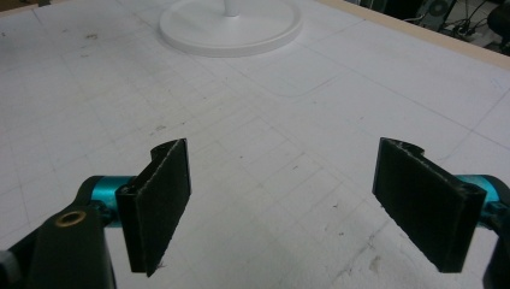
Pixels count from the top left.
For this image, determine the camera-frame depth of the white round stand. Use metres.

About 0.357 m.

